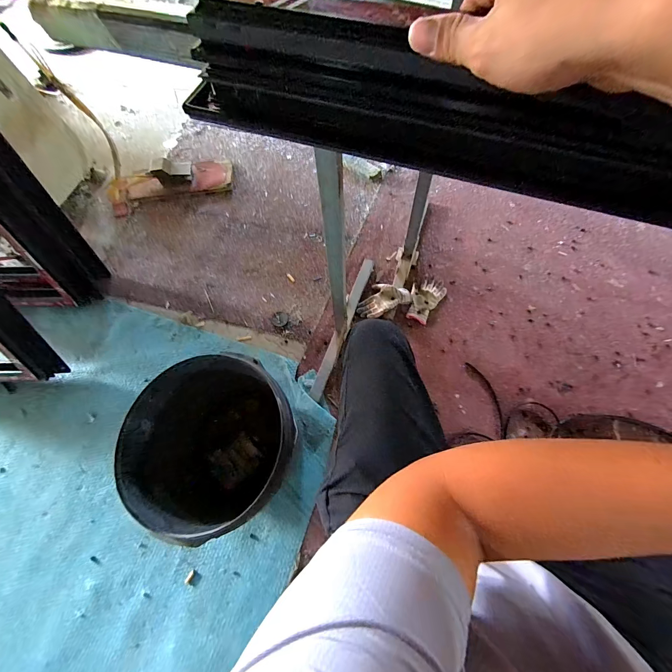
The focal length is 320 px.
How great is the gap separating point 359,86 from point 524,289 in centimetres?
121.9

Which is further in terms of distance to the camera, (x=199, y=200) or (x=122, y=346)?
(x=199, y=200)

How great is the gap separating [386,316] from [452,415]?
0.412 meters

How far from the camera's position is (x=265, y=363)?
44.15 inches

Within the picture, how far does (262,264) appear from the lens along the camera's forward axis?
130.5 cm

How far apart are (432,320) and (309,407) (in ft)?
1.811

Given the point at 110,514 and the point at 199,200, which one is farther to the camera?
the point at 199,200

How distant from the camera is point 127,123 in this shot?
1.688m

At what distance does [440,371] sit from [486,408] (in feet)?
0.615

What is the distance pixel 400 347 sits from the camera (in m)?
0.556

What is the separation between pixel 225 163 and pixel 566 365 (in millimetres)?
1667

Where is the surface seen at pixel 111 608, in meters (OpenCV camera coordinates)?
(-0.634, 0.771, 0.898)

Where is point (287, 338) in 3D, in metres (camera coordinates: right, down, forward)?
(-0.182, 0.010, 1.185)

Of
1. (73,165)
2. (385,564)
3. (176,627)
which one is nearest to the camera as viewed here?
(385,564)

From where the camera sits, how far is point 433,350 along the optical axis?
114.0 centimetres

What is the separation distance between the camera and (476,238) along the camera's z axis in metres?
1.336

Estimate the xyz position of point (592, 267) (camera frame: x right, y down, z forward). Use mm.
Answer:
(1040, -277, 1287)

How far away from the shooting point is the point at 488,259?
128.1 cm

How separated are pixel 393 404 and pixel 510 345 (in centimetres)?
81.8

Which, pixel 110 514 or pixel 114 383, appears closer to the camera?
pixel 110 514

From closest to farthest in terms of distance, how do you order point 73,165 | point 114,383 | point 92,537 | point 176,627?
point 176,627, point 92,537, point 114,383, point 73,165

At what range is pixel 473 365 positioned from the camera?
1.109 m

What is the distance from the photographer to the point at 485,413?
1.045 metres
